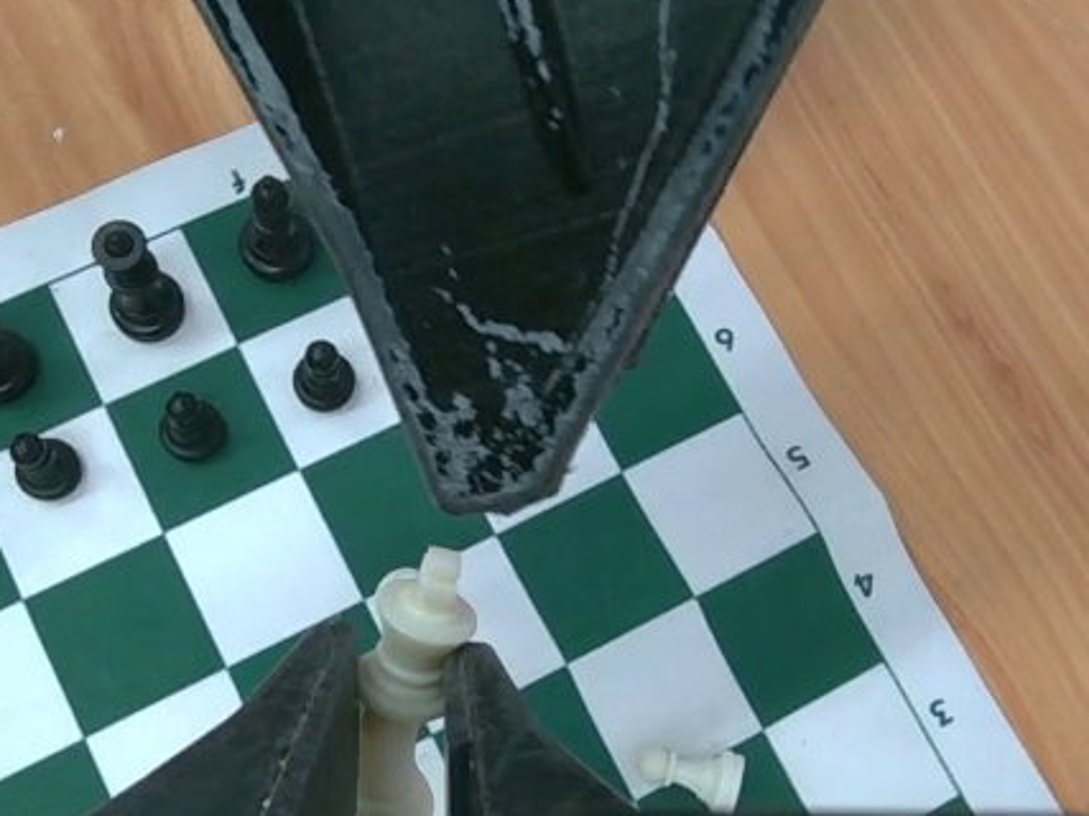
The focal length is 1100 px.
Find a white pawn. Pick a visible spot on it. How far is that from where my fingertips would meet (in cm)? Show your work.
Where the fingertips would meet: pixel (401, 659), depth ~ 14.9 cm
White pawn: pixel (689, 766), depth ~ 26.1 cm
Forward = object depth - fingertip depth = 26.1 - 14.9 = 11.2 cm
Right of the fingertips ~ 6.4 cm
Down from the fingertips ~ 3.9 cm
Distance = sqrt(forward**2 + right**2 + down**2) = sqrt(11.2**2 + 6.4**2 + 3.9**2) = 13.5 cm
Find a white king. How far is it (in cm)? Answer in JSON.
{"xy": [409, 687], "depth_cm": 13.9}
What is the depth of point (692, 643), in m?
0.275
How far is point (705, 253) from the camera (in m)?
0.299
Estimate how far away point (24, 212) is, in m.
0.289
